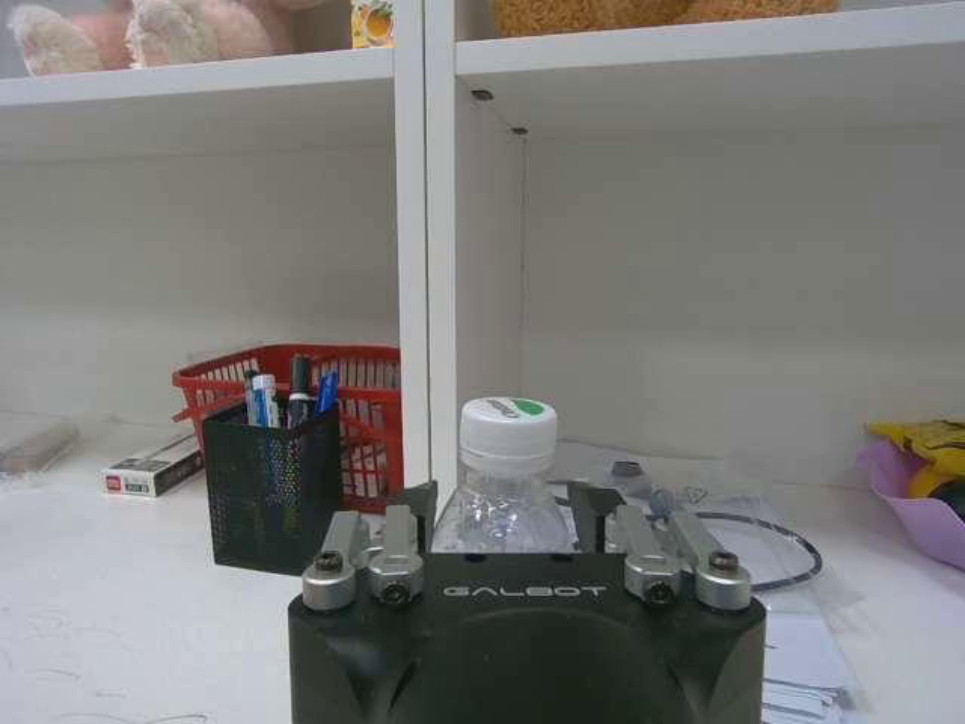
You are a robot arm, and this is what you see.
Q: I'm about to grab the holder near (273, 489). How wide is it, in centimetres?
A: 9.7 centimetres.
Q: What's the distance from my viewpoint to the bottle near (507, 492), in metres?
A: 0.201 metres.
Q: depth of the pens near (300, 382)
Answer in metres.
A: 0.459 metres.
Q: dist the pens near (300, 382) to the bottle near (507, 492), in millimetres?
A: 298 millimetres.
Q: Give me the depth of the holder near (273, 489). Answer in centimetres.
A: 40.3 centimetres.
